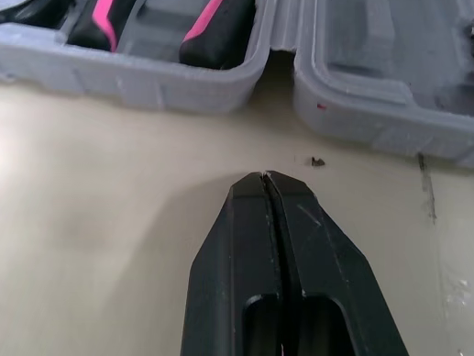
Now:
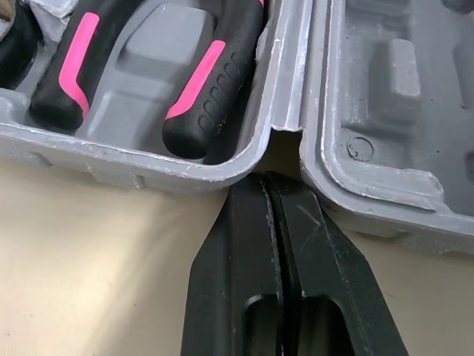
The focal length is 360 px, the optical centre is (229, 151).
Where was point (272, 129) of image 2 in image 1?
[271, 49]
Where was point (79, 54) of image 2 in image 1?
[108, 0]
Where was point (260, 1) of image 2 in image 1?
out of view
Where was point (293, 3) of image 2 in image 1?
out of view
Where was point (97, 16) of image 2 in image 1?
out of view
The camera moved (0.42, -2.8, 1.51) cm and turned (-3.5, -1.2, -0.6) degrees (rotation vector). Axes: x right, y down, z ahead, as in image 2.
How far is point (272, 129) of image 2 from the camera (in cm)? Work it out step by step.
Match in image 1: (271, 49)
Lens distortion: small
Without the rotation = (271, 49) rotated by (3.5, 1.2, 0.6) degrees = (281, 25)
Parallax in y = 25 − 129 = -104 px
Pixels from centre = 25 − 151 = -126 px
Depth = (focal length × move down − pixels from centre × move ahead) / parallax = (360 × (-2.8) − (-126) × 1.51) / (-104) = (-1008 − (-190.26)) / (-104) = -817.74 / (-104) = 7.9 cm
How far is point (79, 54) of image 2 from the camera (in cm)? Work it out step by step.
Match in image 1: (108, 0)
Lens distortion: small
Without the rotation = (108, 0) rotated by (3.5, 1.2, 0.6) degrees = (115, -27)
Parallax in y = -27 − 54 = -81 px
Pixels from centre = -27 − 151 = -178 px
Depth = (focal length × move down − pixels from centre × move ahead) / parallax = (360 × (-2.8) − (-178) × 1.51) / (-81) = (-1008 − (-268.78)) / (-81) = -739.22 / (-81) = 9.1 cm
